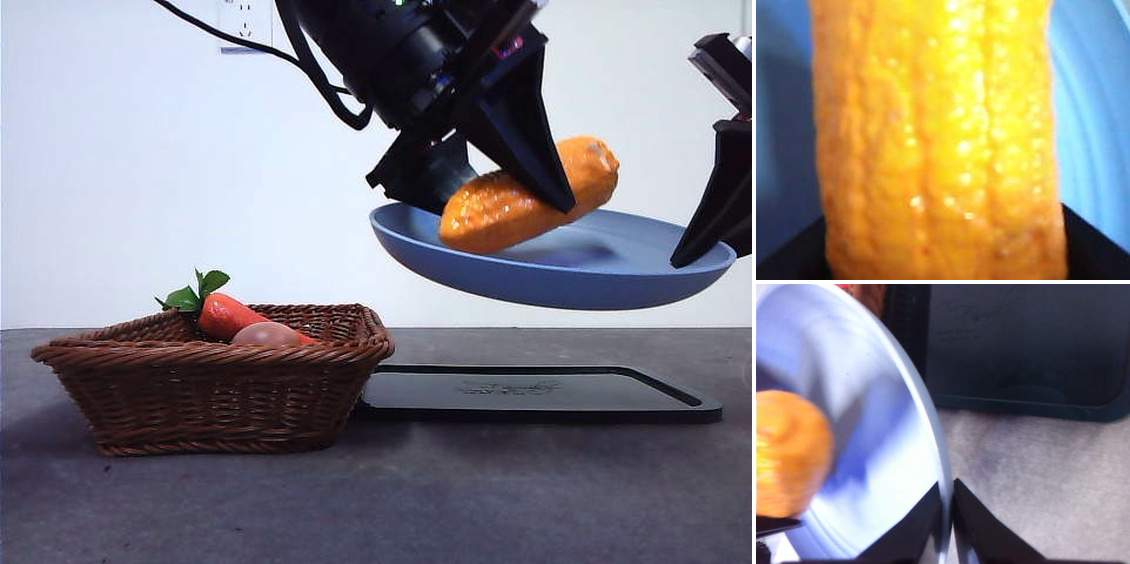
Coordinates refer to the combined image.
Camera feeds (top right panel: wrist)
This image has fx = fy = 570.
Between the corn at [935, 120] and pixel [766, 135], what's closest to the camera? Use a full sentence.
Between the corn at [935, 120] and pixel [766, 135], the one more in the foreground is the corn at [935, 120].
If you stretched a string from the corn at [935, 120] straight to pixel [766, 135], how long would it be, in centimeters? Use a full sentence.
The segment joining the corn at [935, 120] and pixel [766, 135] has a length of 8.5 centimeters.
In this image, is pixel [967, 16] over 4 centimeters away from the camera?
yes
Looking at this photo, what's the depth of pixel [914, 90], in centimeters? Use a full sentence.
Pixel [914, 90] lies at roughly 8.7 centimeters from the camera.
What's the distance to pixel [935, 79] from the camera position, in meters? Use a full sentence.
Measured from the camera, pixel [935, 79] is 0.086 meters away.
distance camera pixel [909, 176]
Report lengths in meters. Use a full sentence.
The depth of pixel [909, 176] is 0.089 meters.
